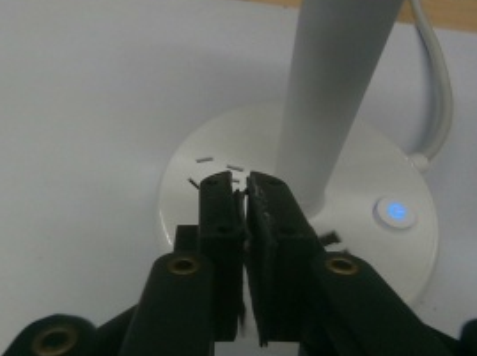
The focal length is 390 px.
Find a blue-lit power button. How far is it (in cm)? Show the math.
Location: (394, 211)
Opposite edges: (374, 208), (415, 218)
Size in pixels = √((415 - 374)² + (218 - 208)²) = 42 px
Physical size ≈ 1.7 cm
Distance = focal length · physical size / size in pixels = 390 · 1.7 / 42 = 15.8 cm
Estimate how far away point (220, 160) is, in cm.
17.4
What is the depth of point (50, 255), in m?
0.18
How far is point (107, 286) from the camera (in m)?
0.17
